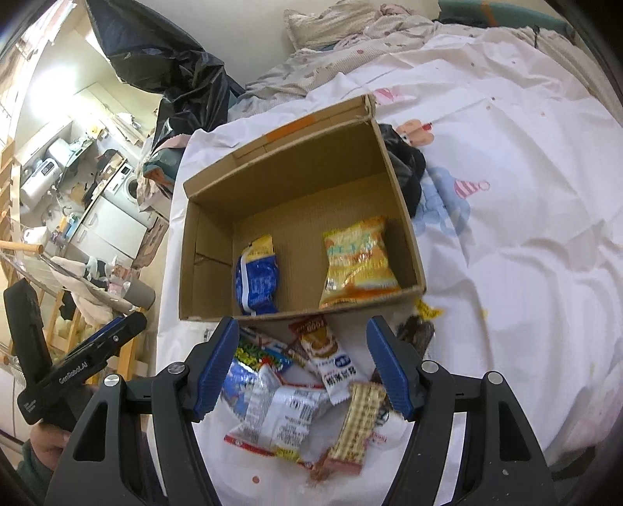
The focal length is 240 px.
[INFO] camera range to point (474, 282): 0.197m
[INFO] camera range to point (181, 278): 0.291m
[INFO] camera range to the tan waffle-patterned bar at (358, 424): 0.179m
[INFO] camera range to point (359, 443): 0.169m
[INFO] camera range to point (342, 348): 0.241m
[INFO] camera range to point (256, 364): 0.247m
